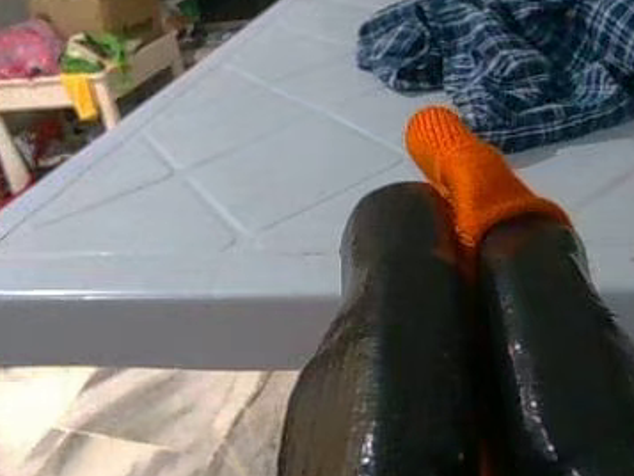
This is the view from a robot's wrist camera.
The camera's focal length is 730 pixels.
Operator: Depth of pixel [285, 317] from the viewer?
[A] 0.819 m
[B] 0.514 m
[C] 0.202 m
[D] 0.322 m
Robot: D
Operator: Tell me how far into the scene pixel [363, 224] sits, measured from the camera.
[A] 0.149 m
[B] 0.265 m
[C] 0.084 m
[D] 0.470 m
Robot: C
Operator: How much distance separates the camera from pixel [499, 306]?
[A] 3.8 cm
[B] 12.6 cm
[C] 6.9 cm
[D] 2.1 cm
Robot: C
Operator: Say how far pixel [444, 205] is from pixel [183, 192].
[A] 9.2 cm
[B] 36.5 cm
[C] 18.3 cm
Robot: B
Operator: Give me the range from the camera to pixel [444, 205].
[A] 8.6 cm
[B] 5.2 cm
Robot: A
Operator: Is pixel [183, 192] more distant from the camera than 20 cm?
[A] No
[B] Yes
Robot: B
